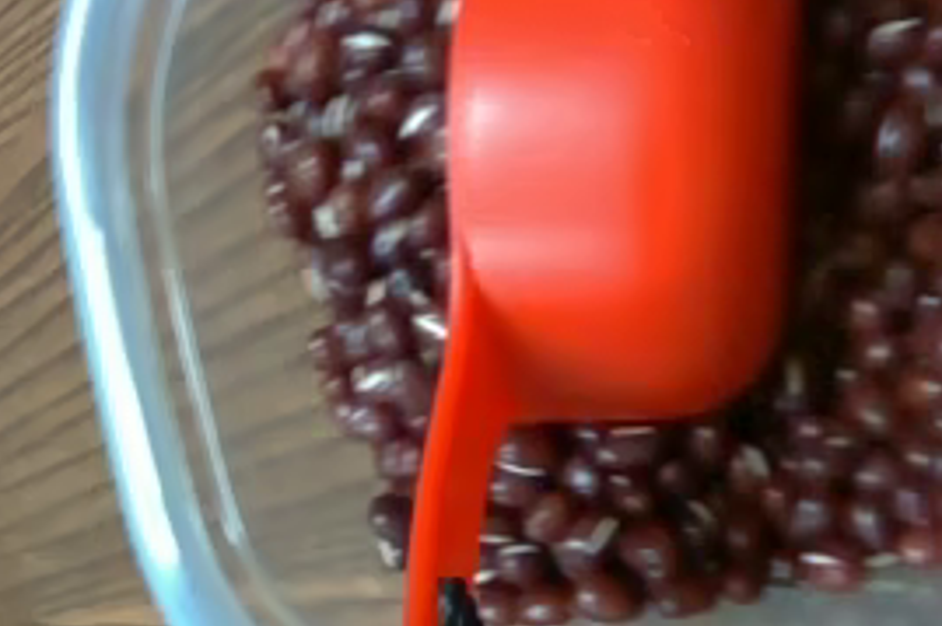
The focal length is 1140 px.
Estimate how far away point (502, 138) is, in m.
0.104
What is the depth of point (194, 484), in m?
0.143
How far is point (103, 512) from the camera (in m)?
0.274
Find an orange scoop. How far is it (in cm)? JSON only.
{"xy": [625, 61], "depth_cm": 10.1}
